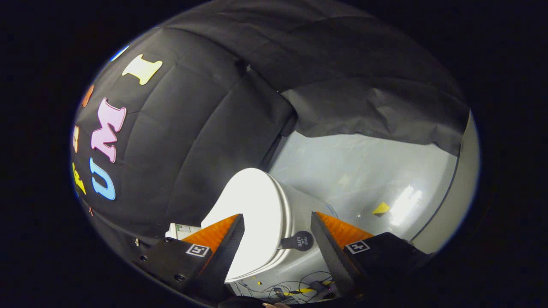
**Work out which of the surface at column 201, row 125 and the surface at column 297, row 167 is closer to the camera.**
surface at column 201, row 125

**What's the distance from my viewpoint to the surface at column 305, row 77 (m)? Leave out the unit.**
0.606

**What is the distance between the camera and the surface at column 349, row 147 (m)? Leave out the unit.**
0.699

**How far from the camera would you say the surface at column 284, row 176 is (m)? Leave out the unit.**
0.945

**What's the camera depth reading for the surface at column 276, row 120 (m)? Leave out the unit.**
1.025

